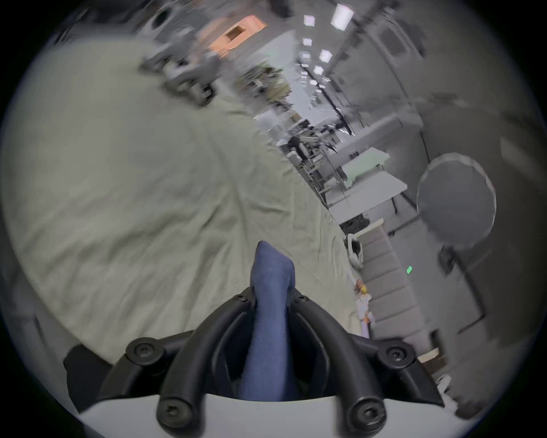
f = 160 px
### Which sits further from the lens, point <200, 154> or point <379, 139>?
Point <379, 139>.

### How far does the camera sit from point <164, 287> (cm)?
Approx. 16.0 cm.

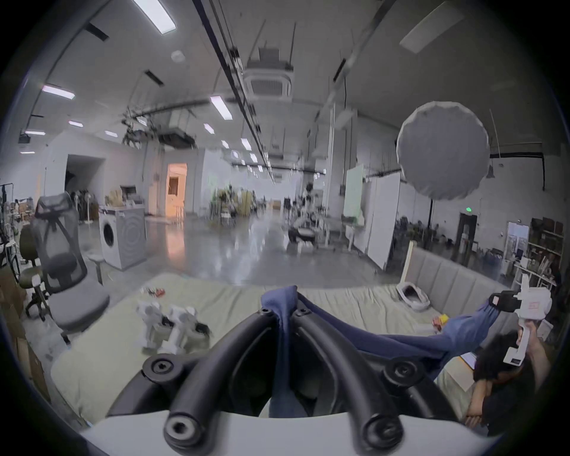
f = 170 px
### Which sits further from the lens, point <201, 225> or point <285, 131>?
Point <285, 131>.

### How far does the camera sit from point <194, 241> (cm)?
Approx. 358.3 cm.

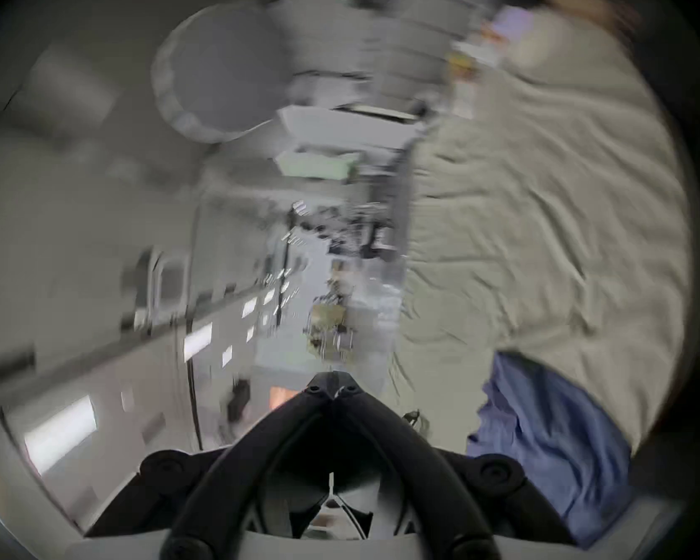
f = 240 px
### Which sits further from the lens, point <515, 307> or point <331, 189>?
Point <331, 189>.

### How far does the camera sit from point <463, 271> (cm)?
Approx. 62.2 cm.

